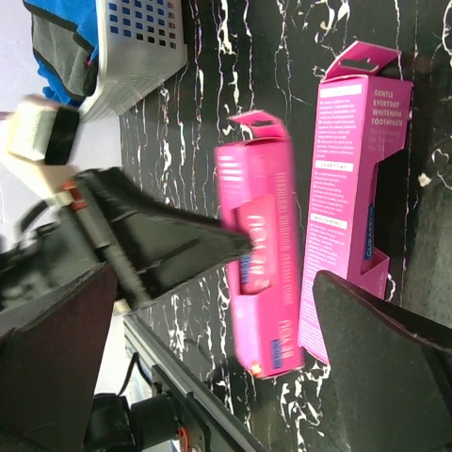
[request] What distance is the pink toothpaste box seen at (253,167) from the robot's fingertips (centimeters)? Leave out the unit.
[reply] 9.7
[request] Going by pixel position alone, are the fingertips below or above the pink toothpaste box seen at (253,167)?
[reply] below
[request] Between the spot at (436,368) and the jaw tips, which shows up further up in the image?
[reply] the jaw tips
